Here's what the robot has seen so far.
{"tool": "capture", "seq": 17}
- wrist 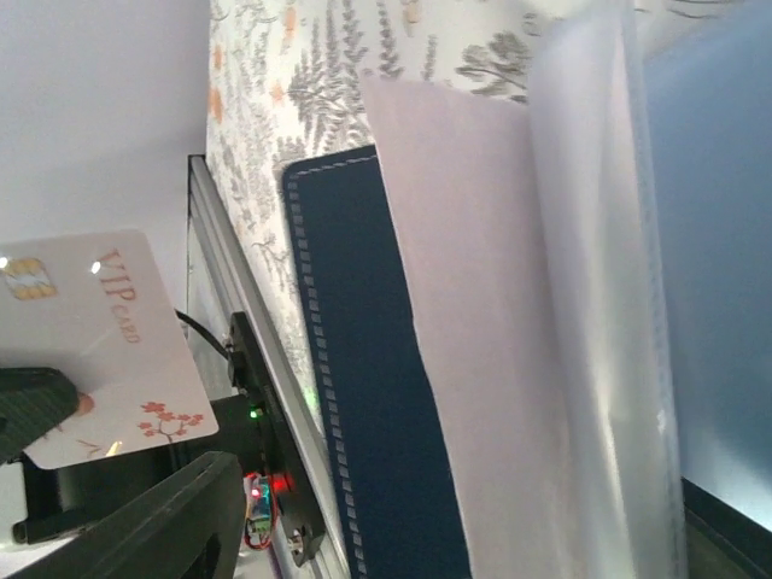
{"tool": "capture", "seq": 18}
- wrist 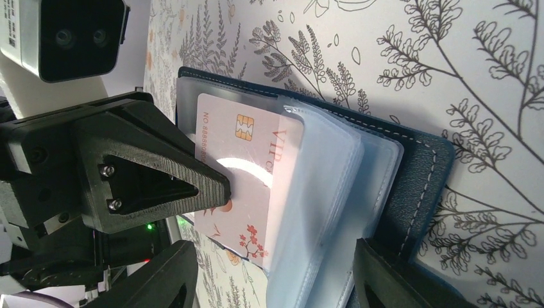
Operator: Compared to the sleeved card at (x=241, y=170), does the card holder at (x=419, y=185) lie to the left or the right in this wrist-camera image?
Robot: Right
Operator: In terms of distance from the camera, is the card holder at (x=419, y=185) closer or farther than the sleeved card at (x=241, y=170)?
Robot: Closer
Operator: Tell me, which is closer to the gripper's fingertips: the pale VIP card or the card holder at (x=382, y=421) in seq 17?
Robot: The card holder
